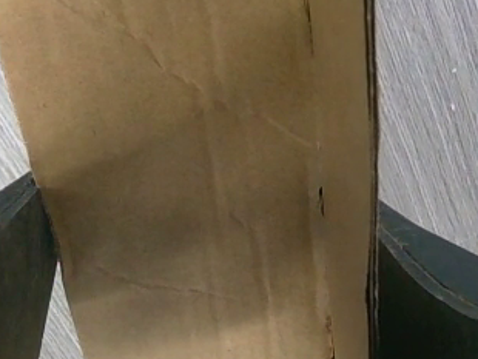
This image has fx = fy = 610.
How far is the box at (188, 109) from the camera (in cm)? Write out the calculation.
Real span ≈ 6.6 cm
Edge pixels: (17, 114), (377, 104)
Span in pixels = √((377 − 17)² + (114 − 104)²) = 360 px
Distance from the camera = focal length × real span ÷ span in pixels = 610 × 6.6 ÷ 360 = 11.2 cm
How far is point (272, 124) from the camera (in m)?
0.12
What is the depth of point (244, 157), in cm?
12.2
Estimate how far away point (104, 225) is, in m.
0.12
